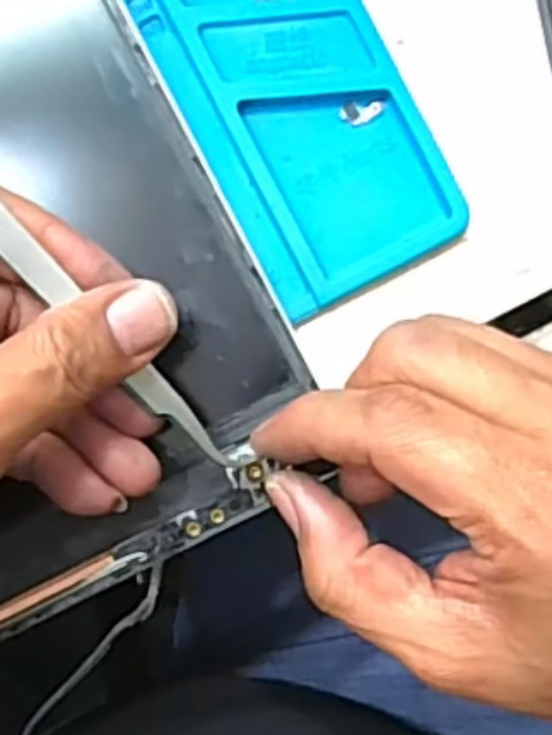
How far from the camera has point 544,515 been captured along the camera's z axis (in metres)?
0.217

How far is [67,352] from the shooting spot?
0.761 ft

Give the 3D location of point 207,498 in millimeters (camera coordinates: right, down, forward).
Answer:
(-21, 39, 281)

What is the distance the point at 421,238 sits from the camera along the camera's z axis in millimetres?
290

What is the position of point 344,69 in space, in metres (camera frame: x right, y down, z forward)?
(0.018, -0.085, 0.290)

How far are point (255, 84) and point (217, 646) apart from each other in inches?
12.56

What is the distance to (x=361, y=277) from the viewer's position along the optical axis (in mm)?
289

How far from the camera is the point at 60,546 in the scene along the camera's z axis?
283mm

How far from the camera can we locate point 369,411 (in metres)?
0.238

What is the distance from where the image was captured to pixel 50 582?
0.915 ft

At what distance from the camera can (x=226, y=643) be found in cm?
50.5

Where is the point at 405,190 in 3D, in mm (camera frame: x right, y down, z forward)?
(36, -50, 290)

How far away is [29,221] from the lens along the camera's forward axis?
248 mm
